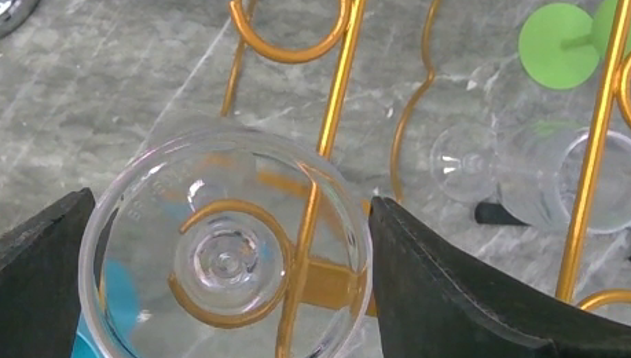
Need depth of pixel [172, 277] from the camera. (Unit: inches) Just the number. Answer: 6.0
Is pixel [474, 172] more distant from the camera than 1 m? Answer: No
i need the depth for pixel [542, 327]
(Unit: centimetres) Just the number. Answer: 7.4
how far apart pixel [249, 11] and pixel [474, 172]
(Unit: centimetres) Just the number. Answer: 23.7
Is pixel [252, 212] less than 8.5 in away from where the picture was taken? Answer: Yes
